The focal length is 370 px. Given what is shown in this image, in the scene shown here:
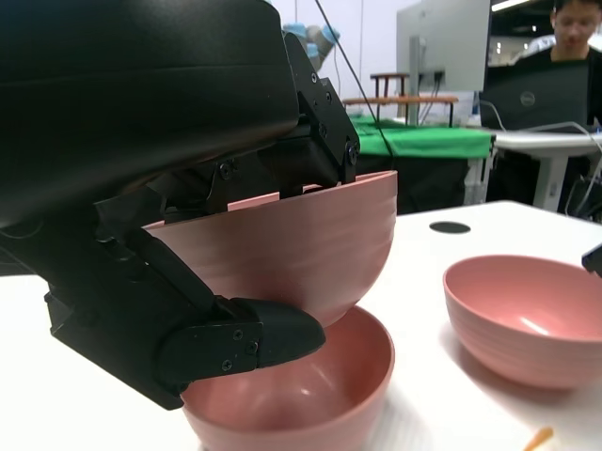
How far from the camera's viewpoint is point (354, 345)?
0.238m

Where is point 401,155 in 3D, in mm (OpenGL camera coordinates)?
(243, 179, -954)

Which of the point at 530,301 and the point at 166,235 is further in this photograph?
the point at 530,301

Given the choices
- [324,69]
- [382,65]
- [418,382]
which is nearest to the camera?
[418,382]

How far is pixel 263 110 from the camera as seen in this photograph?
0.076 m

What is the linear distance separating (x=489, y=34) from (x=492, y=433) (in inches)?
54.08

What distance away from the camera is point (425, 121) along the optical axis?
4.477 feet

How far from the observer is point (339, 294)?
13.8 centimetres

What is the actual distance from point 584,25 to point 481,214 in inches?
45.56

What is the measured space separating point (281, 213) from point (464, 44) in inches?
58.10

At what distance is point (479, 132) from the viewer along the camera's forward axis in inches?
41.10

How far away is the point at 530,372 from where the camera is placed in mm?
221

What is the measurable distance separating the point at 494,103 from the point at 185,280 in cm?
159.9

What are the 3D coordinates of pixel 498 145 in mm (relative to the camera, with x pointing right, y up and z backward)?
(592, 249, -1145)

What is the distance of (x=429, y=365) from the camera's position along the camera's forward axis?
0.876 feet

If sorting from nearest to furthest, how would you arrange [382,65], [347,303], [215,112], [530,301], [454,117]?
[215,112] < [347,303] < [530,301] < [454,117] < [382,65]

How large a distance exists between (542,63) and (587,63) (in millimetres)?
141

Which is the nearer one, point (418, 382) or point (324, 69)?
point (418, 382)

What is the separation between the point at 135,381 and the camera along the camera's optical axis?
0.087m

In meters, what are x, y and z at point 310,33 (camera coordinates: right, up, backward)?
(0.017, 0.702, -1.352)

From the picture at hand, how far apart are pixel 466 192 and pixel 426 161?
6.61 inches

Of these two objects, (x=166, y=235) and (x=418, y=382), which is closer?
(x=166, y=235)

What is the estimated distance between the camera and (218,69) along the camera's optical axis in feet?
0.226
